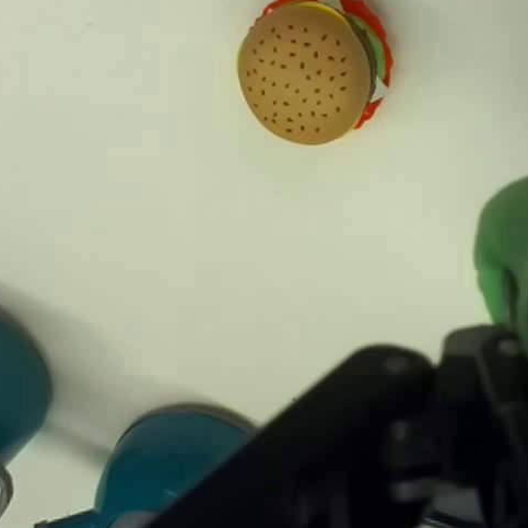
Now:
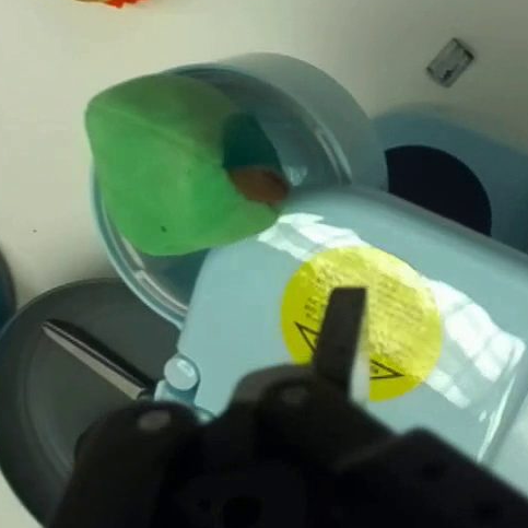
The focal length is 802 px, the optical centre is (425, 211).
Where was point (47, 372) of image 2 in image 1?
out of view
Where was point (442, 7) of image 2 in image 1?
out of view
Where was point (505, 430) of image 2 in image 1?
out of view
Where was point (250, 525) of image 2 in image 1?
on the gripper
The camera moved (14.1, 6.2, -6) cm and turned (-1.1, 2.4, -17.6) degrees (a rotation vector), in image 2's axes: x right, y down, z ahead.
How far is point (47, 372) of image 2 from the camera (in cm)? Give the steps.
In image 1: out of view, so can't triangulate
Depth by eye: about 59.6 cm
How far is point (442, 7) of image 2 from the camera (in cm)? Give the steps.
In image 1: out of view, so can't triangulate
Depth by eye: about 47.0 cm
